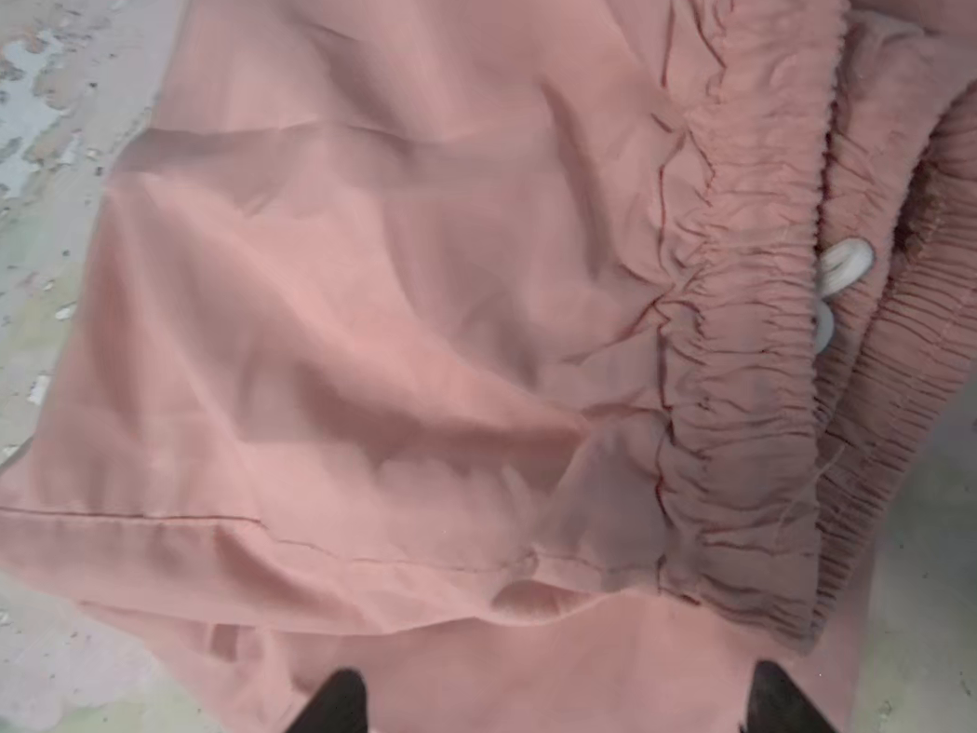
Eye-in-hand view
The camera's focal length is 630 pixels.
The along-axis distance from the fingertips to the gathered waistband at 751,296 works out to 0.090 m.
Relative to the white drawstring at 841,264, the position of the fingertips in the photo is lower.
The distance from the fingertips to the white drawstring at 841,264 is 0.125 m.
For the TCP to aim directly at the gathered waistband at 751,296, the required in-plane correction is 0.056 m to the right and 0.022 m up.
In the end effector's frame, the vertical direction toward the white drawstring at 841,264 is up.
